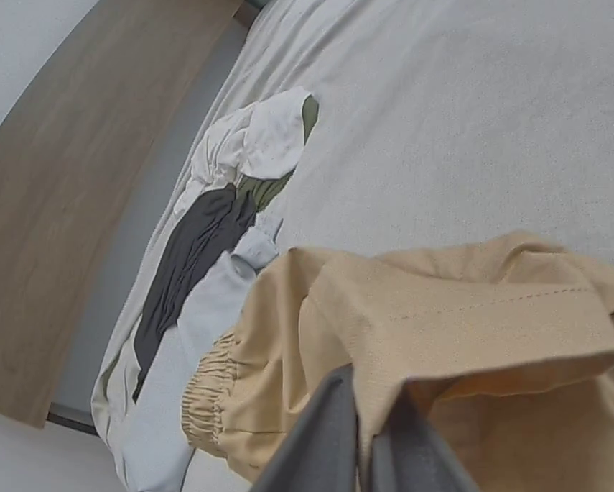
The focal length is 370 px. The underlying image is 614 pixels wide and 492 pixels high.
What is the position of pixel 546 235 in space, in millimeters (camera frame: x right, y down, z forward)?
(138, -2, 190)

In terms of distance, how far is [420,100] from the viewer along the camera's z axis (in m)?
0.324

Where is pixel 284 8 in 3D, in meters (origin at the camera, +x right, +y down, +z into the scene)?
(-0.082, -0.683, 0.951)

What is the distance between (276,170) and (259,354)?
1.045 feet

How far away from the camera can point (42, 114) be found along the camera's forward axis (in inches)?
33.12

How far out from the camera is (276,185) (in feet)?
1.651

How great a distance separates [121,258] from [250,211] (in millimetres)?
619

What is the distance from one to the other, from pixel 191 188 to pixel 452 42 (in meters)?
0.502

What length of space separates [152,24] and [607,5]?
3.995ft

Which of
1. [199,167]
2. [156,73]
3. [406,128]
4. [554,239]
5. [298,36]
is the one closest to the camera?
[554,239]

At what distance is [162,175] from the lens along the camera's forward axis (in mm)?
1053

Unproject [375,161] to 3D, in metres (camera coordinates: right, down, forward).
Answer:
(0.065, -0.081, 0.349)

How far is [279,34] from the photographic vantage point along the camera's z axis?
2.889 ft

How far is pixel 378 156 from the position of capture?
34.7 cm

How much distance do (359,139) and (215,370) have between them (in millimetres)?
267

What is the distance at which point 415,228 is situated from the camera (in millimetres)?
279

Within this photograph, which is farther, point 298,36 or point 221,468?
point 298,36

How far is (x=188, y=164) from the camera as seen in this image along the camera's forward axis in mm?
961

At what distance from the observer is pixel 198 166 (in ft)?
2.108

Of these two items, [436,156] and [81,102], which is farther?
[81,102]

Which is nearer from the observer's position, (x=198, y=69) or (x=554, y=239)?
(x=554, y=239)

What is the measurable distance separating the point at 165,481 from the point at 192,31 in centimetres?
120.4

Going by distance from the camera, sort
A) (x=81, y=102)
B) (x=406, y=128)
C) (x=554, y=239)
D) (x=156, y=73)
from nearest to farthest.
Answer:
(x=554, y=239)
(x=406, y=128)
(x=81, y=102)
(x=156, y=73)
